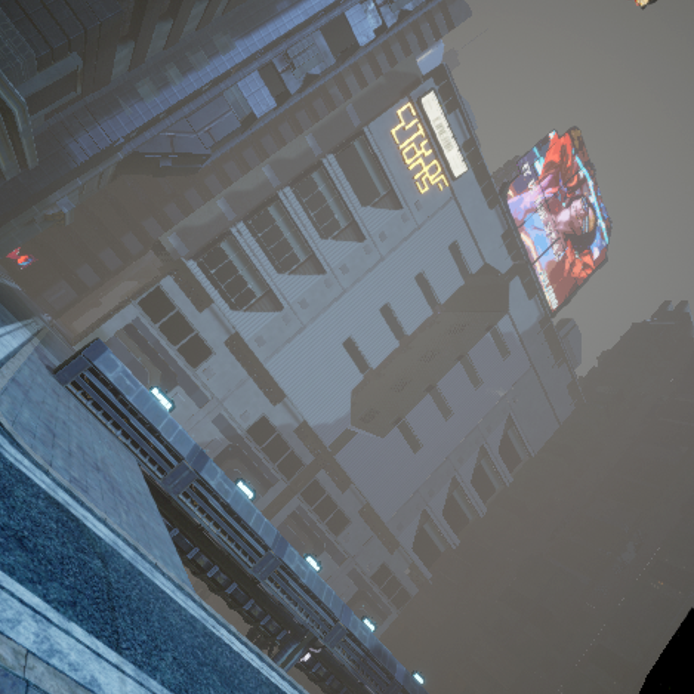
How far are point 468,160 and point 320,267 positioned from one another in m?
24.7

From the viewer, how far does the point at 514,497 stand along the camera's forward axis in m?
71.0

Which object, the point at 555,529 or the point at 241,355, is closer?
the point at 241,355

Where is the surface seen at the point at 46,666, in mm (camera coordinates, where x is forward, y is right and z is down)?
(3197, -2259, 2400)

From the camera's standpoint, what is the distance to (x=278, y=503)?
165 feet

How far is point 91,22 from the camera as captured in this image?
2349 centimetres

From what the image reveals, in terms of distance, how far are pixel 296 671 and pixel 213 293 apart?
43376 mm

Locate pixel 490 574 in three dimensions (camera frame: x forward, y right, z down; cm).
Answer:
(6610, 2030, 3268)

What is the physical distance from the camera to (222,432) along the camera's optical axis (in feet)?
149

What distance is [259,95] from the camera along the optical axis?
132 ft

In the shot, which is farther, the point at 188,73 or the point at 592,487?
the point at 592,487

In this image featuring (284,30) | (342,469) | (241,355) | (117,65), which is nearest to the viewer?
(117,65)

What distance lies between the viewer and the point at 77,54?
2486 centimetres

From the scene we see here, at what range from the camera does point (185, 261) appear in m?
42.0

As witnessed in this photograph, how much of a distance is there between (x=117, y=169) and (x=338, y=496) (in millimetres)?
38632

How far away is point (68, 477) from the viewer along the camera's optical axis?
7.68m

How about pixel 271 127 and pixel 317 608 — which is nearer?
pixel 317 608

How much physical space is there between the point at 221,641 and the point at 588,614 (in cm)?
6335

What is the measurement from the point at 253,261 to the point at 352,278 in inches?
442

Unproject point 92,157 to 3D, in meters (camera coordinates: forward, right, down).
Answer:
(31.82, -17.04, -12.46)

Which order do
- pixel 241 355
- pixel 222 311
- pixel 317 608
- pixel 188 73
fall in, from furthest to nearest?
pixel 241 355, pixel 222 311, pixel 188 73, pixel 317 608

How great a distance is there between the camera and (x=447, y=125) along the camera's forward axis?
5572 centimetres

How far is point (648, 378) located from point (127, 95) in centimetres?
8422
